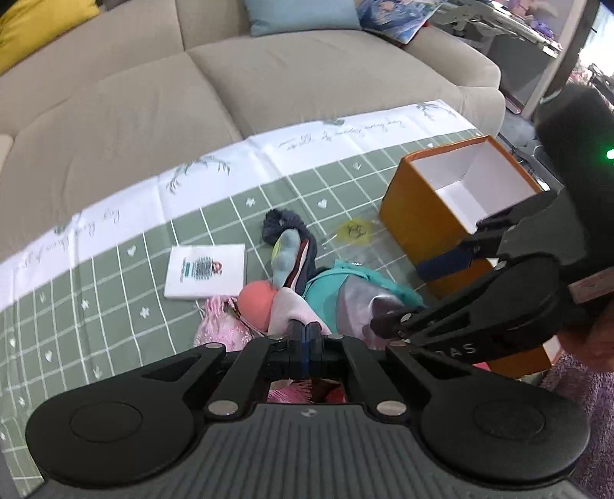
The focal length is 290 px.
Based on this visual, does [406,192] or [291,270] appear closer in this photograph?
[291,270]

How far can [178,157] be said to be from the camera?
45.1 centimetres

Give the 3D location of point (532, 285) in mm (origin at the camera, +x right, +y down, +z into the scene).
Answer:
(90, 12, 89)

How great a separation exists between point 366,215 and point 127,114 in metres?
0.571

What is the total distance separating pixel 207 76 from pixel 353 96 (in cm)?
37.3

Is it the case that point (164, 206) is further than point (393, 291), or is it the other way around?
point (164, 206)

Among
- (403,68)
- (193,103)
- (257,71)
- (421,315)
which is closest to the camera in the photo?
(421,315)

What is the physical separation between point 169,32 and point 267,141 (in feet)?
2.328

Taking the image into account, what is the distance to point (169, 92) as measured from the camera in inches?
21.41

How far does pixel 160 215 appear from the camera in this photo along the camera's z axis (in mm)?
379

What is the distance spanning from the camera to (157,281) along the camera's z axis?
330 millimetres

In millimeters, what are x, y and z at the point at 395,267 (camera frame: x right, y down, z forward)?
(115, 15, 366)

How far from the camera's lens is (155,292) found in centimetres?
32.3

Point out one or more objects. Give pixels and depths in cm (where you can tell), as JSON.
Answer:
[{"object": "yellow sticker bag", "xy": [355, 230], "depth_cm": 38.7}, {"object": "white packet", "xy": [207, 271], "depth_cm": 32.5}, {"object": "grey cloth", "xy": [357, 303], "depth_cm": 25.3}, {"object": "pale pink cloth", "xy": [295, 307]}, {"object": "coral ball", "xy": [257, 299], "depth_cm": 28.3}, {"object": "pink lace pouch", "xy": [218, 330]}]

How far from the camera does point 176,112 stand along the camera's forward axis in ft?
1.664

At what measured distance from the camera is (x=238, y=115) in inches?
20.70

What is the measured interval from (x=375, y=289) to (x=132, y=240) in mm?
333

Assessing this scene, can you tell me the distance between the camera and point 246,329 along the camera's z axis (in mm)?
291
